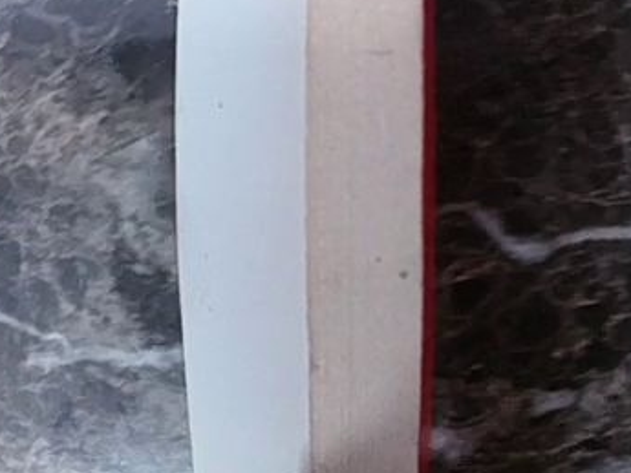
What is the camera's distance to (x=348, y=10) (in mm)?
79

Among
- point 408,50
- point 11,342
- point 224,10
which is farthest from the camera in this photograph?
point 11,342

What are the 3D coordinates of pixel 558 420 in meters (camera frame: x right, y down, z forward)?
(0.040, 0.031, 0.095)

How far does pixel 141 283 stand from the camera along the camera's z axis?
0.112 m

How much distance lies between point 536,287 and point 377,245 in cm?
3.0

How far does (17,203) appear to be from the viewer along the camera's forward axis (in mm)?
118

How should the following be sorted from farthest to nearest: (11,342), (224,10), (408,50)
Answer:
(11,342) > (224,10) > (408,50)

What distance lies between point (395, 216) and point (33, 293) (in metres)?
0.079

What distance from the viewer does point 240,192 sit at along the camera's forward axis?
3.99 inches

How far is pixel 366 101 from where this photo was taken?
8.0cm

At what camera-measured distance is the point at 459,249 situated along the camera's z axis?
9.7 cm

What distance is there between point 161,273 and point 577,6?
84mm

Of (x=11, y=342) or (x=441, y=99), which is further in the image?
(x=11, y=342)

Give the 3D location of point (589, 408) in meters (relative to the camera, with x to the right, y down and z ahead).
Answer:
(0.045, 0.029, 0.094)

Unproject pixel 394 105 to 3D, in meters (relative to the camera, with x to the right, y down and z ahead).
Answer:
(0.010, -0.017, 0.080)

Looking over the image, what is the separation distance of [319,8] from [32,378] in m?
0.095

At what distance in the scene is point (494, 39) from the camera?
9.3 cm

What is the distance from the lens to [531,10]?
0.091m

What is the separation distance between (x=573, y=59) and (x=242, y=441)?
3.32 inches

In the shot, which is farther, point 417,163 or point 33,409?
point 33,409

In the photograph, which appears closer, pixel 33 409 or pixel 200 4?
pixel 200 4

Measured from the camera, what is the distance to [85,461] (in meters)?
0.120

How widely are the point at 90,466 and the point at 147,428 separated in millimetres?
19
